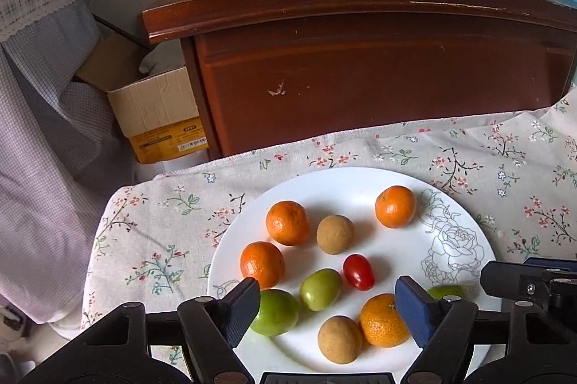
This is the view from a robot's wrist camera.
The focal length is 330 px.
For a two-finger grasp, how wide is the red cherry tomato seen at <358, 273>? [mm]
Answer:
Around 19 mm across.
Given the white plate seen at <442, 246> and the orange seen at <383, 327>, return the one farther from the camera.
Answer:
The white plate is further.
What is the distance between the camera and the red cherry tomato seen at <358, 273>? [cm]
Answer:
Roughly 21.8 cm from the viewpoint.
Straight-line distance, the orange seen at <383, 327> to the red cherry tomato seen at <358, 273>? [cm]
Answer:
My estimate is 4.7 cm.
